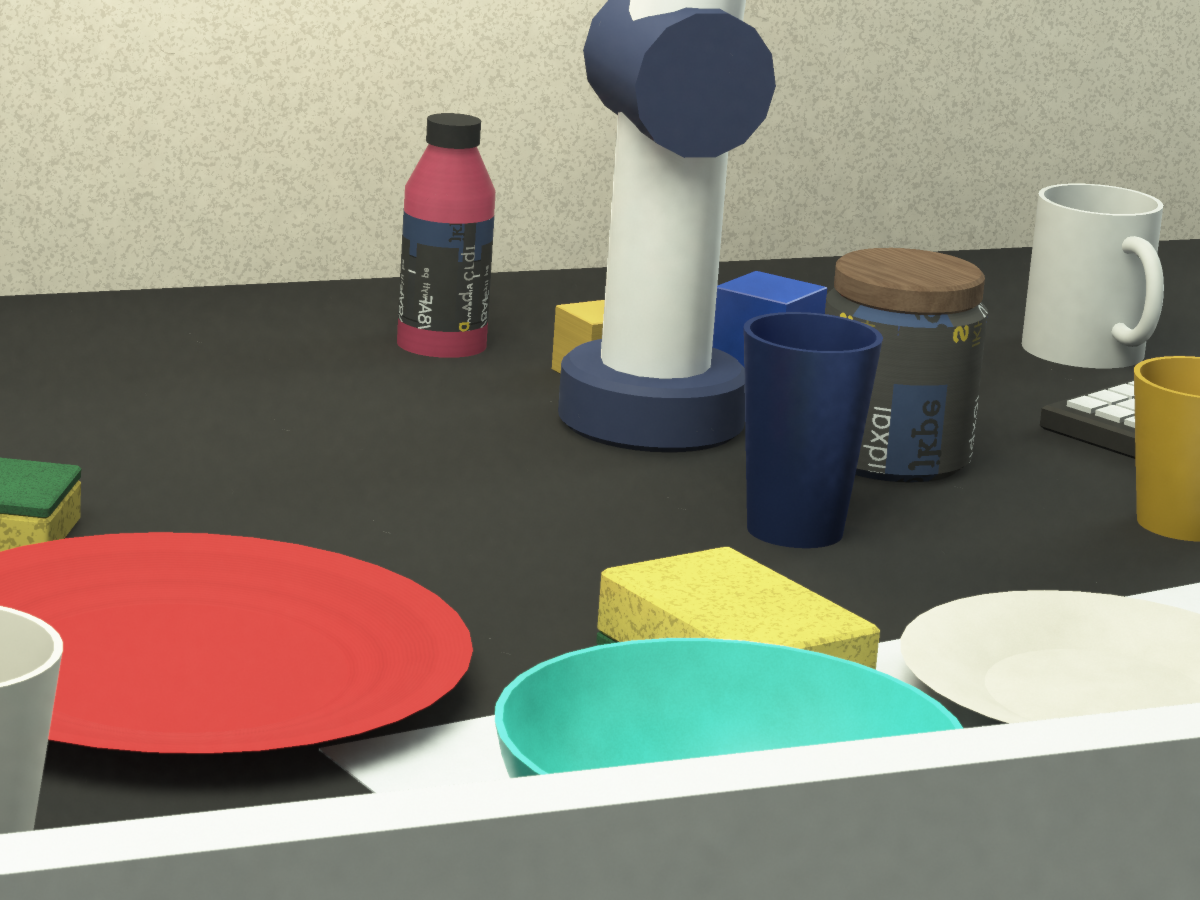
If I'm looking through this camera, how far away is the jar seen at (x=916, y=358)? approximately 1.73 metres
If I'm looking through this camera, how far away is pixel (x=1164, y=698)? approximately 1.49 metres
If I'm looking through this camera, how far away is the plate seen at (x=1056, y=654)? approximately 1.53 metres
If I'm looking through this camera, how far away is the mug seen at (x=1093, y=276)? approximately 1.96 metres
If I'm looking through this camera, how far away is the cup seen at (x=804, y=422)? approximately 1.62 metres
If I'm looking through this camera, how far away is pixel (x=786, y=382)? approximately 1.62 metres
